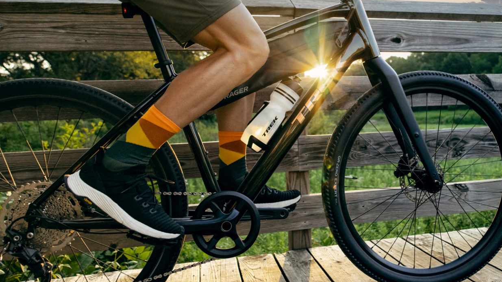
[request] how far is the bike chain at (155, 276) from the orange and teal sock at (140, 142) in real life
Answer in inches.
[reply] 15.8
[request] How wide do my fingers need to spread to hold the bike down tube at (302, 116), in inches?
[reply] 2.2
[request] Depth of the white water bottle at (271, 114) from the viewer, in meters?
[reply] 1.359
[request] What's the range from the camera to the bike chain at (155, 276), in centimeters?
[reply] 133.6
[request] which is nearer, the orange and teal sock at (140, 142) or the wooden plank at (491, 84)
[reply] orange and teal sock
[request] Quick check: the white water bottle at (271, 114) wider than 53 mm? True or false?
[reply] True
